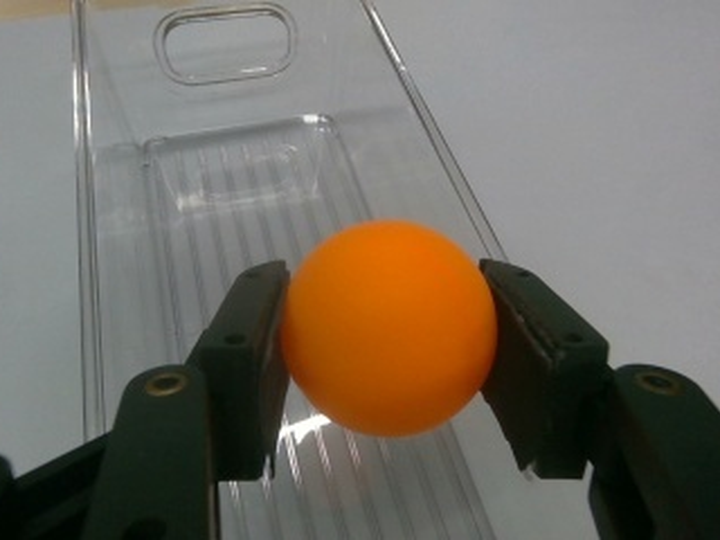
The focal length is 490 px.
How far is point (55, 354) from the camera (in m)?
0.182
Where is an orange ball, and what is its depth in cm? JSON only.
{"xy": [390, 322], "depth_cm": 6.9}
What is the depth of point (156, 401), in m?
0.065
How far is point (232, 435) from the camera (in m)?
0.075
